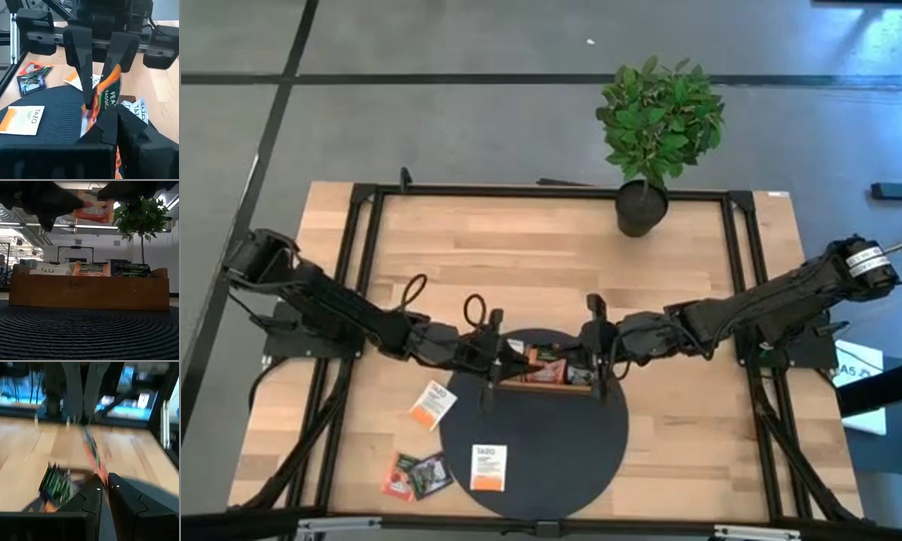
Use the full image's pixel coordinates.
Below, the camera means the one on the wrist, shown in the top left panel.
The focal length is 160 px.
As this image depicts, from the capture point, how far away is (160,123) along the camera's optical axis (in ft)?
1.047

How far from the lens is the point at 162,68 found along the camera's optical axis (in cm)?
20.8

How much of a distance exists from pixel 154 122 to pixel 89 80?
0.227 metres

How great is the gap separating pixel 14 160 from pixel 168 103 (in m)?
0.374

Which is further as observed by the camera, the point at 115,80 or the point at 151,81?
the point at 151,81

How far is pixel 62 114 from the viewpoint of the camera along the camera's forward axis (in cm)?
35.5

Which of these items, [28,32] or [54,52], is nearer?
[28,32]

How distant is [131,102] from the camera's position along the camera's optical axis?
0.287 metres

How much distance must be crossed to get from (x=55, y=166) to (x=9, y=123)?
35.1 cm

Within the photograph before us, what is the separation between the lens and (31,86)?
42.0 centimetres

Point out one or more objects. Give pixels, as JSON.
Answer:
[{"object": "sachet", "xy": [103, 107]}]

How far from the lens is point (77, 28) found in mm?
166

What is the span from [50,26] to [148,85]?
0.962 feet

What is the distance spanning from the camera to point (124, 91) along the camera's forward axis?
389mm

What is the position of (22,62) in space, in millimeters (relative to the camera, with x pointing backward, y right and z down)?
(-517, -209, -84)

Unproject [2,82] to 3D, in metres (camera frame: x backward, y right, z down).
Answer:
(-0.447, -0.233, -0.019)

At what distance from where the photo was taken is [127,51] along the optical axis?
16.9 cm

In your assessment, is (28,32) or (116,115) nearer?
(116,115)
